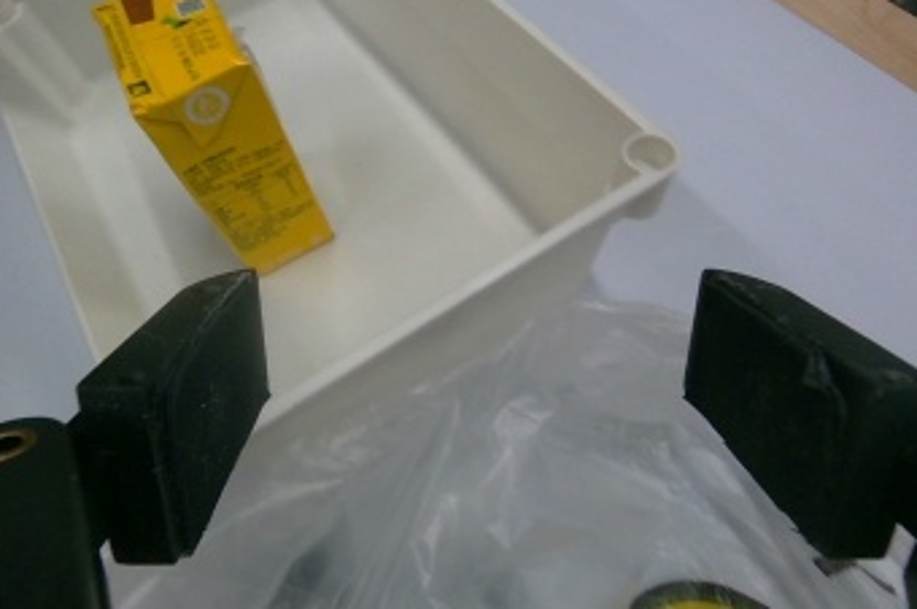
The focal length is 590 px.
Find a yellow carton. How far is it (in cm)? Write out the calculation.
Pixel: (203, 114)
Endpoints: (160, 149), (266, 96)
Size in the image = √((266 − 160)² + (149 − 96)²) = 119 px
Actual size ≈ 3.9 cm
Depth = focal length × actual size ÷ size in the image = 590 × 3.9 ÷ 119 = 19.3 cm
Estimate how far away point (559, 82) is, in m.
0.220
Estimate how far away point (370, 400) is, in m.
0.185
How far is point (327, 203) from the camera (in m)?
0.288
